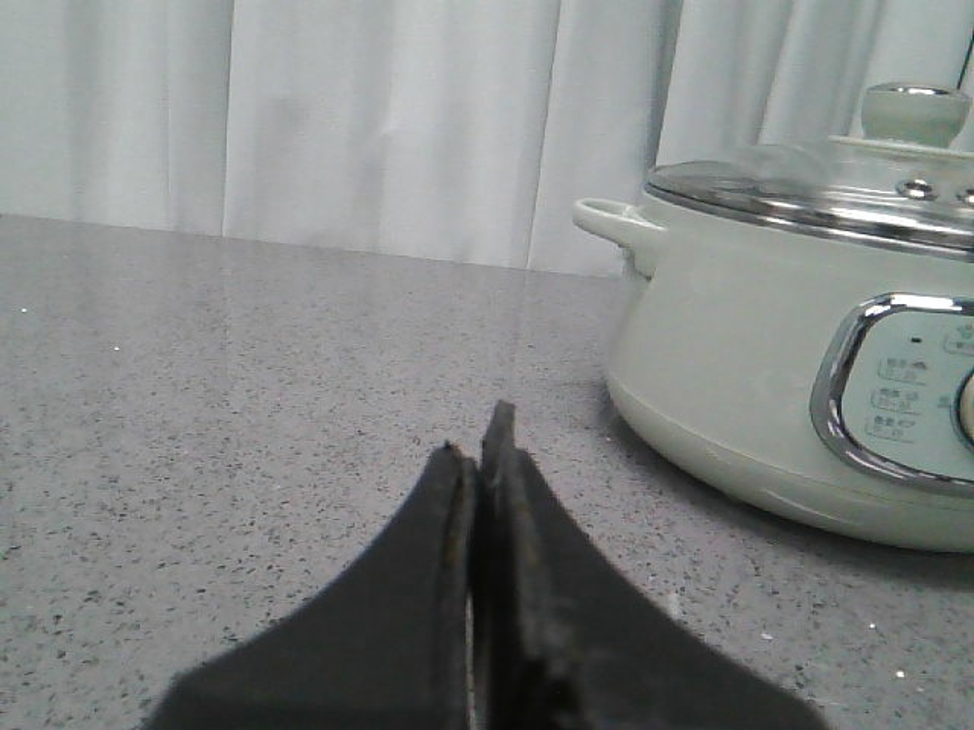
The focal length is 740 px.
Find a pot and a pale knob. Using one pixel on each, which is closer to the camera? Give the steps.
Pot: at (792, 350), depth ≈ 29.7 cm
Pale knob: at (913, 111), depth ≈ 34.9 cm
Depths: 29.7 < 34.9
Answer: pot
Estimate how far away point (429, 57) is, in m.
0.723
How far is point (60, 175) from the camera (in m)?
0.747
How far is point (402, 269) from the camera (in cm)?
72.5
